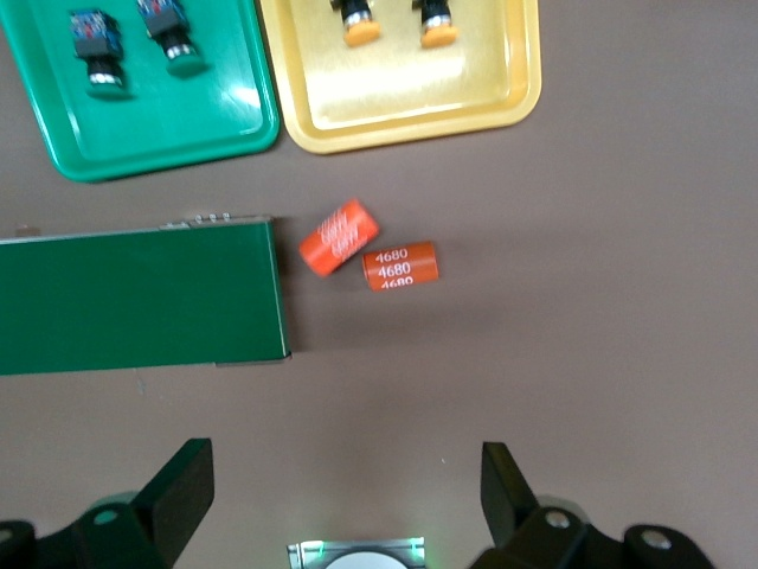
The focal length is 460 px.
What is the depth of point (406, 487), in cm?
63.2
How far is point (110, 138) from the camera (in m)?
0.51
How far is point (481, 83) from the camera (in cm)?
48.4
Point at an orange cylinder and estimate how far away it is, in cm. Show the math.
Location: (404, 266)
Edges: (364, 273), (435, 260)
Apparent span = √((435 − 364)² + (273 − 260)²) = 72 px
Physical span ≈ 8.0 cm
Distance = focal length × physical span / apparent span = 460 × 8.0 / 72 = 51.1 cm
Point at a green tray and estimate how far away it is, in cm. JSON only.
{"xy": [211, 115], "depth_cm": 49.8}
